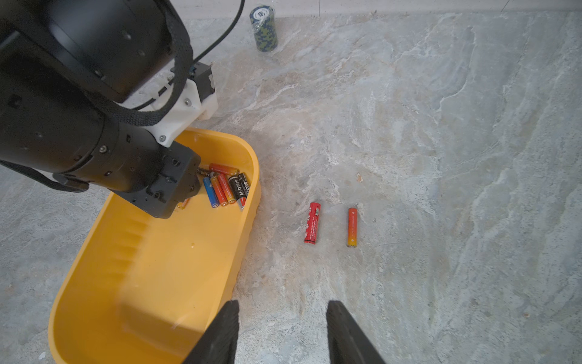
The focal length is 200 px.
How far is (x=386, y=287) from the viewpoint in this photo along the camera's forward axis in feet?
0.74

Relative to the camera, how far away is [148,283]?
10.36 inches

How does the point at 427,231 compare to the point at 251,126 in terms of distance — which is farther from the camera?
the point at 251,126

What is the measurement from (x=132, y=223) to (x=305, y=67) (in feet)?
1.13

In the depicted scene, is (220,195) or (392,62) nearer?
(220,195)

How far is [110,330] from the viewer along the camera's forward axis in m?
0.24

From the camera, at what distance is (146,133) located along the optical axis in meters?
0.18

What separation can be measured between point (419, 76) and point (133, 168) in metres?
0.39

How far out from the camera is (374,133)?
29.1 centimetres

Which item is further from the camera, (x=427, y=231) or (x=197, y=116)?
(x=427, y=231)

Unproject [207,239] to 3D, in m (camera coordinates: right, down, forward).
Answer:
(-0.099, 0.057, 0.271)

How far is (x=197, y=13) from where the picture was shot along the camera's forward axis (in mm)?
436

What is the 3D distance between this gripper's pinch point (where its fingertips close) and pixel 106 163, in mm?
158

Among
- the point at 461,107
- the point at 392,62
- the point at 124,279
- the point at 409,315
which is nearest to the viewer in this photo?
the point at 409,315

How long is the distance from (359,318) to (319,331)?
0.04 metres

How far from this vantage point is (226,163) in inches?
11.56

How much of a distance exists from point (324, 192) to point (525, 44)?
0.37 meters

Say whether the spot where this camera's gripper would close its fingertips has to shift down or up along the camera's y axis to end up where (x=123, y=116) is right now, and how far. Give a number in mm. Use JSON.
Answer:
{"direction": "up", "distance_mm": 97}

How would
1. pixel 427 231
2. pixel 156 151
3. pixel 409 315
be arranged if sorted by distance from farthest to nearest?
pixel 427 231 → pixel 409 315 → pixel 156 151

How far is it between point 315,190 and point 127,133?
20.6 centimetres

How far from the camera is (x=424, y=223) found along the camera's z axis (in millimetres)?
243

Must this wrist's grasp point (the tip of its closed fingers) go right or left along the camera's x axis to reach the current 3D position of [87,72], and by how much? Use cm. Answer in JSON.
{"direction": "left", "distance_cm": 10.5}

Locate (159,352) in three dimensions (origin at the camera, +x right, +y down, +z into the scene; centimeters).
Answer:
(-14.0, 17.0, 23.4)

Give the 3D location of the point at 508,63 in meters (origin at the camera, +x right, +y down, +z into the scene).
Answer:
(0.329, -0.175, 0.297)

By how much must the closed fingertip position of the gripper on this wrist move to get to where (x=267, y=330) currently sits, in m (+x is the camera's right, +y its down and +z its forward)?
(-0.016, 0.092, 0.133)

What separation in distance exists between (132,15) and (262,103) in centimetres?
23.8

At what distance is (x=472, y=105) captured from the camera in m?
0.28
